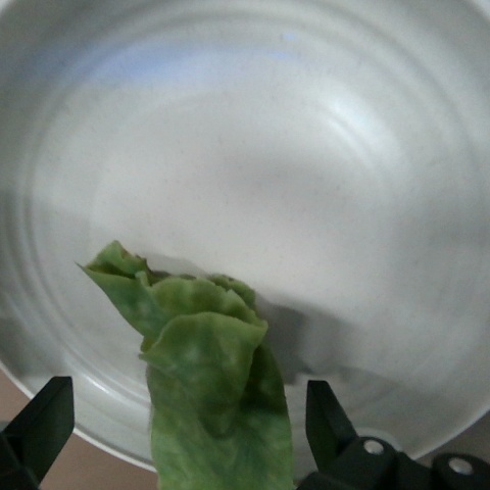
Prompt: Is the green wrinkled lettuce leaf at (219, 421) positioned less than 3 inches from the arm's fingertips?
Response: yes

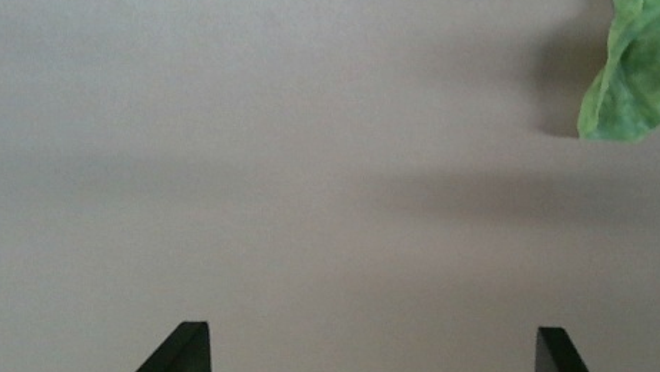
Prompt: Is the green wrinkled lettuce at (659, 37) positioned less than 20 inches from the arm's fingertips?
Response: yes

